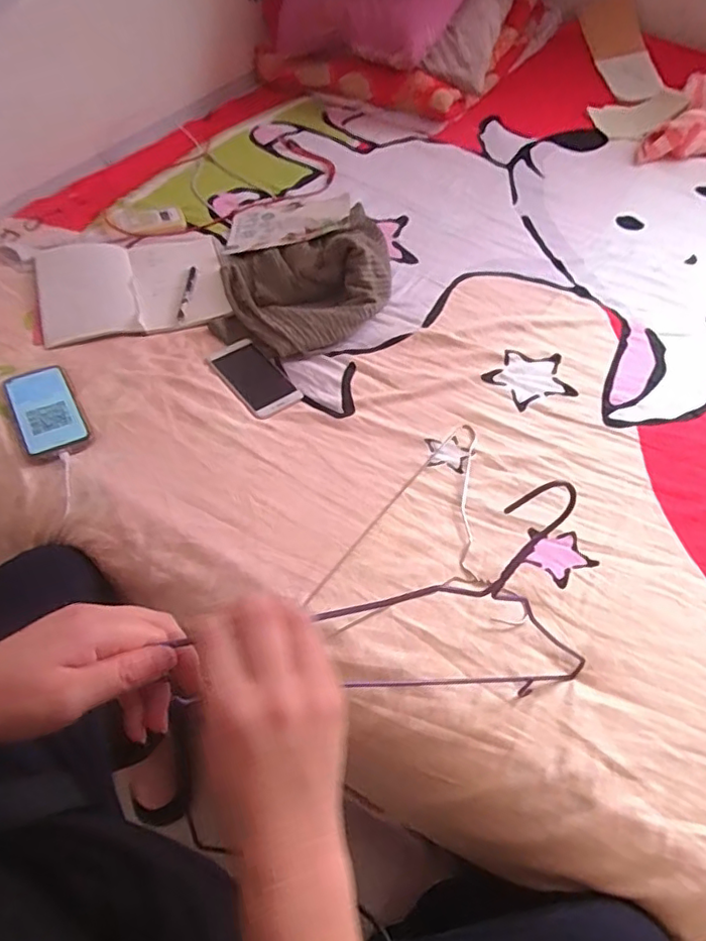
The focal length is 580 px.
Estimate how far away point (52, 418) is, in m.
0.75
